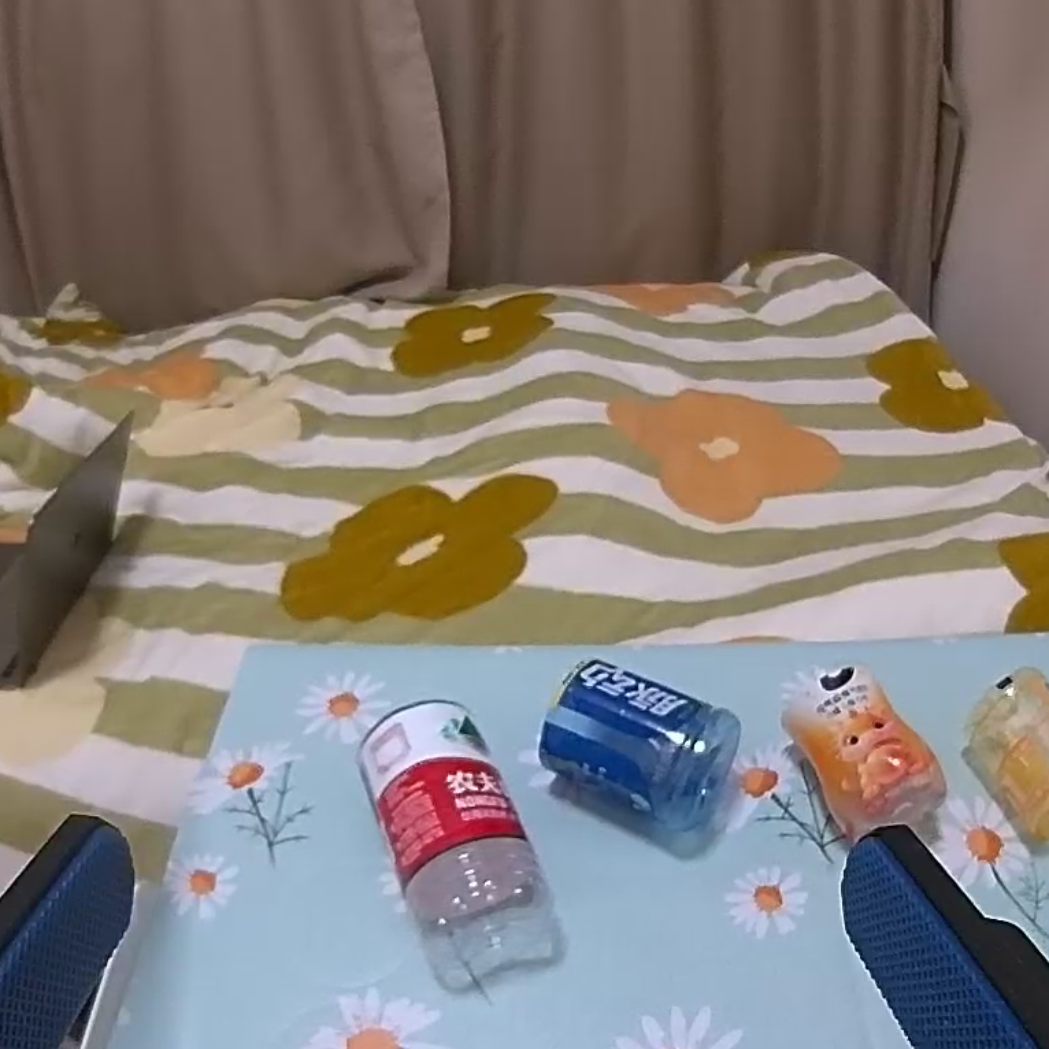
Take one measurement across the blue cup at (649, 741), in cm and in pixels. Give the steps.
Actual size: about 6.8 cm
Endpoints: (614, 813), (676, 689)
Size in pixels = sqrt((676 - 614)^2 + (813 - 689)^2) = 139 px
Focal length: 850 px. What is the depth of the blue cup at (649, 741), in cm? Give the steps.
Depth = focal length * actual size / size in pixels = 850 * 6.8 / 139 = 41.6 cm
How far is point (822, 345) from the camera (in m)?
1.205
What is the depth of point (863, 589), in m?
0.677
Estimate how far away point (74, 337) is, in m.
1.463
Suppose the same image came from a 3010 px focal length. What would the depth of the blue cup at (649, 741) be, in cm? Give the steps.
Depth = focal length * actual size / size in pixels = 3010 * 6.8 / 139 = 147.3 cm
